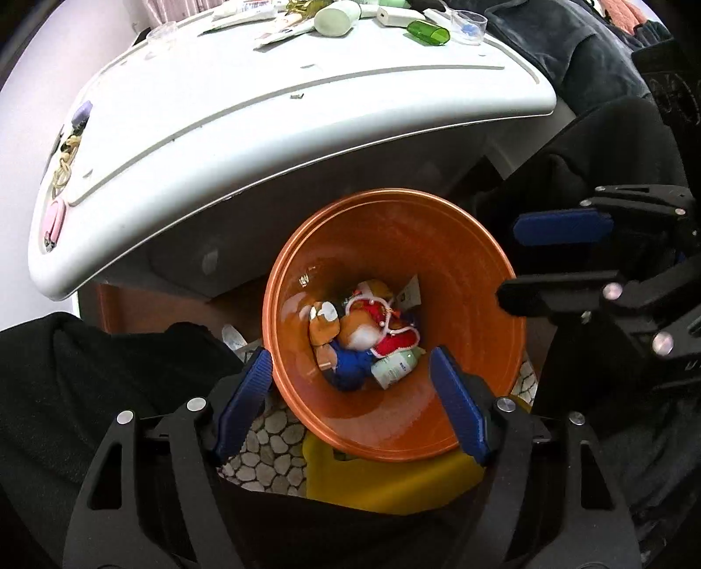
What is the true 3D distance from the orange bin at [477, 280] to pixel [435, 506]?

~0.232 meters

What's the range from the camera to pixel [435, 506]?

~0.167 meters

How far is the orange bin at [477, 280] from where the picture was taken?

~0.270 meters

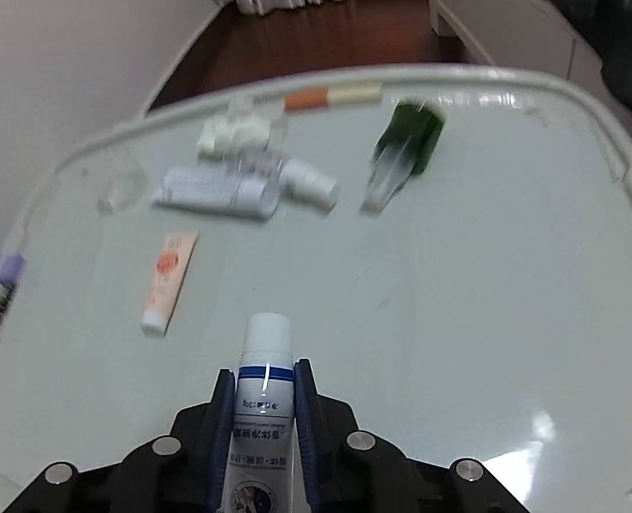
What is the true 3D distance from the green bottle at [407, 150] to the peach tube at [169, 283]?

~0.180 meters

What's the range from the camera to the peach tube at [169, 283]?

~0.223 meters

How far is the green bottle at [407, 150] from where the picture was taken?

~0.222 meters

